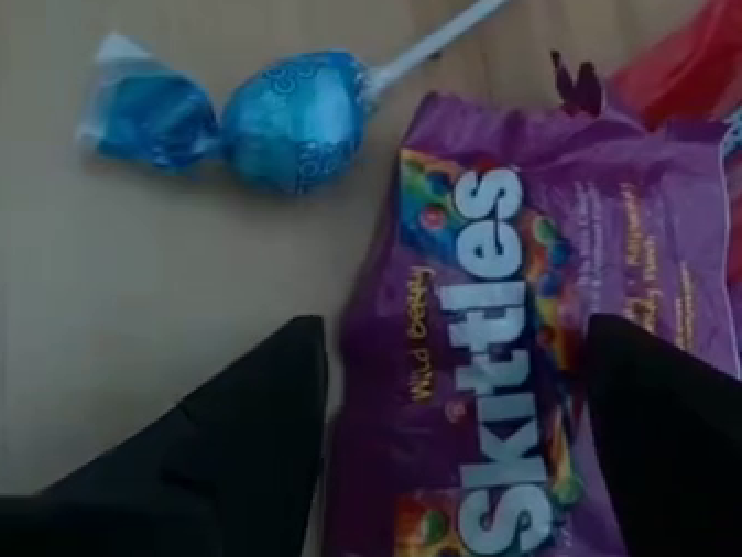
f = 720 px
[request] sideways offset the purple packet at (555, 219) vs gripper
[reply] 1.8 cm right
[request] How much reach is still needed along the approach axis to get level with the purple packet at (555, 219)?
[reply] 1.1 cm
